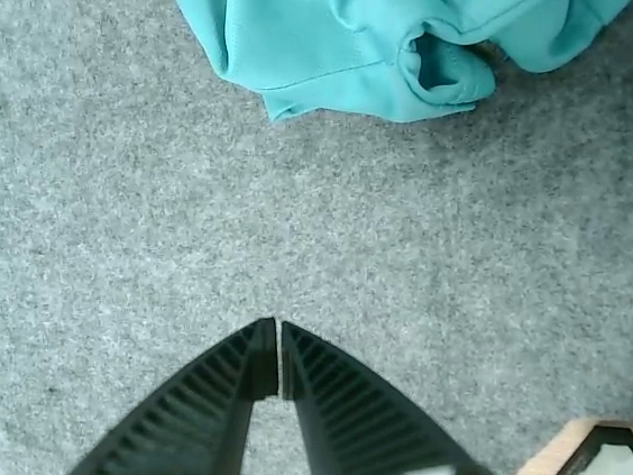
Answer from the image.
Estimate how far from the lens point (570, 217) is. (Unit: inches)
7.9 in
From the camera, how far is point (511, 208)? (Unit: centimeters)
20.5 cm
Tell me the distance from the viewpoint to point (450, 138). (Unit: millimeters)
207 mm
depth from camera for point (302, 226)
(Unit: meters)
0.230 m
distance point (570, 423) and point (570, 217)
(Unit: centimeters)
8.6 cm
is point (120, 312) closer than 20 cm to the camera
Nope
